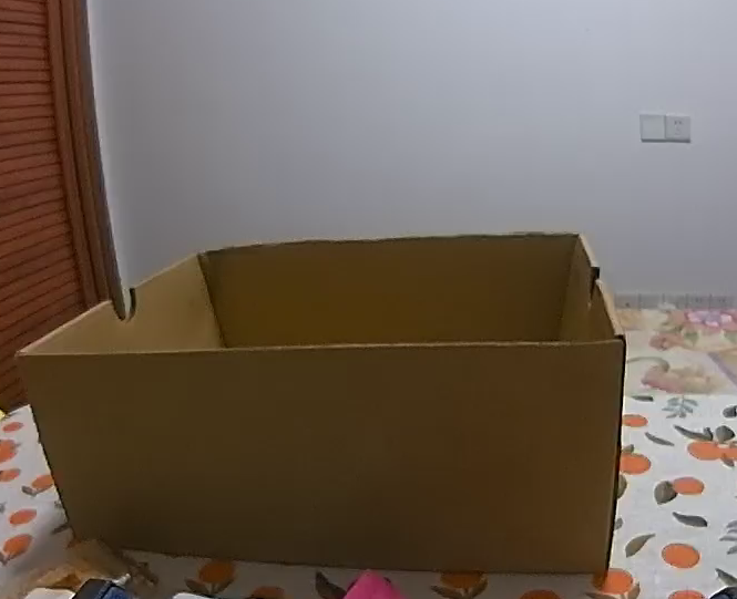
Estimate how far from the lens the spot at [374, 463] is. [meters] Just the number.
0.30
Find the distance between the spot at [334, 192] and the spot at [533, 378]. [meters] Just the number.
2.06
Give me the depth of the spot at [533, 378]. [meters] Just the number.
0.28
